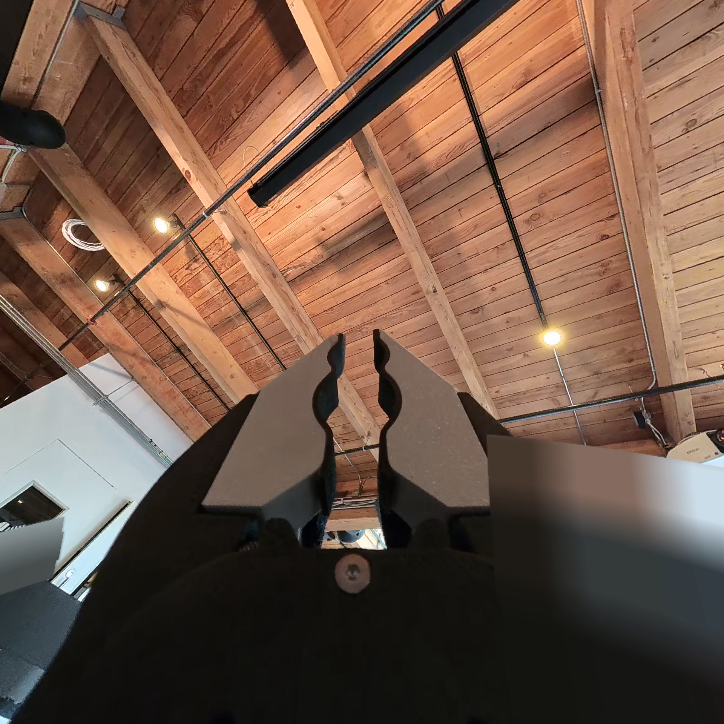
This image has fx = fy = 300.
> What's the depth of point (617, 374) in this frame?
Approximately 2391 millimeters
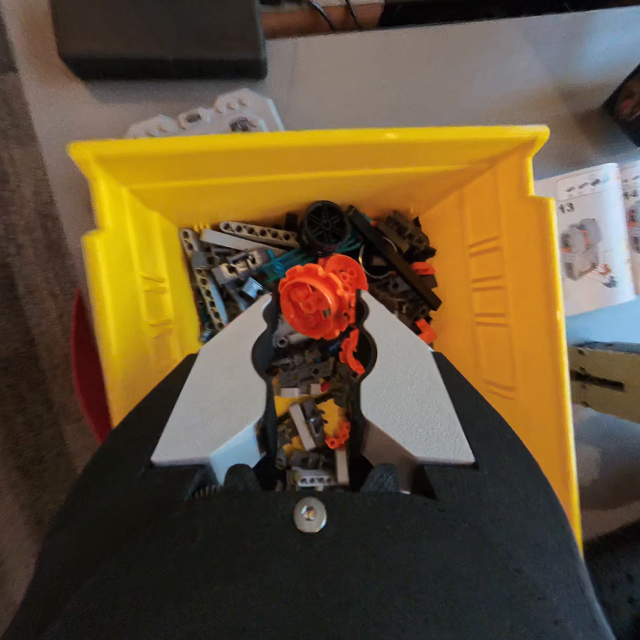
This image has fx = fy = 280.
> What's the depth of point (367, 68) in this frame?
Approximately 225 millimeters
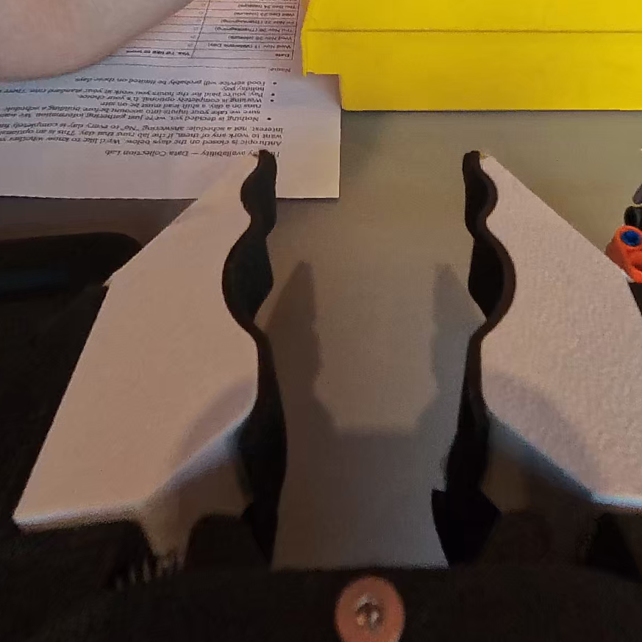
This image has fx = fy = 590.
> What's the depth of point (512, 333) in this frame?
Approximately 83 millimeters
